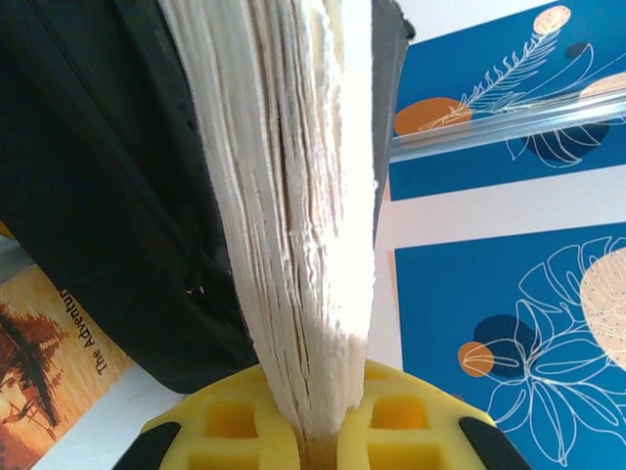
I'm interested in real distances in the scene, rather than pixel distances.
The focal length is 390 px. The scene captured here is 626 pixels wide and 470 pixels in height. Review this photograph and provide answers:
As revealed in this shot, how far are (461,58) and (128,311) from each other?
2.137 feet

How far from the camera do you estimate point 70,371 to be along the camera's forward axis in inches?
9.57

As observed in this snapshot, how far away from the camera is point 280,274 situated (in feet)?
0.204

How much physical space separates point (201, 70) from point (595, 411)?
79.2 centimetres

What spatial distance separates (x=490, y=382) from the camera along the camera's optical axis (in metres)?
0.681

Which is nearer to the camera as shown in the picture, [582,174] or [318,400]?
[318,400]

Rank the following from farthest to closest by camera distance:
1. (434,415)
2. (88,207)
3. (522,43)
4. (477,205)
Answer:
(477,205)
(522,43)
(88,207)
(434,415)

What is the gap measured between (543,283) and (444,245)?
19.0cm

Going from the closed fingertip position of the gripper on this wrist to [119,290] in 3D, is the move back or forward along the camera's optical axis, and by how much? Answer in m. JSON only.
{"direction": "forward", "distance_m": 0.136}

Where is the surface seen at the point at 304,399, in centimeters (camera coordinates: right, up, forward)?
(-0.2, -3.0, 6.8)

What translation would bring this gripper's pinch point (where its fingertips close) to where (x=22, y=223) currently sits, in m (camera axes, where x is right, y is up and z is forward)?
(-0.157, 0.040, 0.110)

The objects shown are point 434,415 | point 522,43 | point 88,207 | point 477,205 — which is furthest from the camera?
point 477,205

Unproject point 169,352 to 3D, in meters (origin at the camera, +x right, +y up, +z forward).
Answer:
(-0.098, -0.080, 0.258)

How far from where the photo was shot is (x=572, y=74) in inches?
27.14

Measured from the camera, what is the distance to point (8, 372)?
0.683 feet

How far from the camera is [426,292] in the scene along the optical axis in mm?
775

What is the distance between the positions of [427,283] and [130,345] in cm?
63.3

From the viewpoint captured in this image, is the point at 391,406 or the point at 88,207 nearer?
the point at 391,406

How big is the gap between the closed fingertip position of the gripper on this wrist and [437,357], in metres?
0.705

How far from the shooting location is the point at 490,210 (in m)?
0.782

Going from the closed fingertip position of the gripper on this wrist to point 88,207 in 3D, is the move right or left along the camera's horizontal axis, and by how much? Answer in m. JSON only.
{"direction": "left", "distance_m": 0.121}

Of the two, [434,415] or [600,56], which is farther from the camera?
[600,56]

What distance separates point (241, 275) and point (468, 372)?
29.23 inches

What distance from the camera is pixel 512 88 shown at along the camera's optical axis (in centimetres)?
72.1

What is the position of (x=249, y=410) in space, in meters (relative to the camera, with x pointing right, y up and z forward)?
(-0.012, -0.033, 0.072)

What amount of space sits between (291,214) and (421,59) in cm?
68.7

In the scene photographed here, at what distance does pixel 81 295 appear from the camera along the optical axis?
9.11 inches
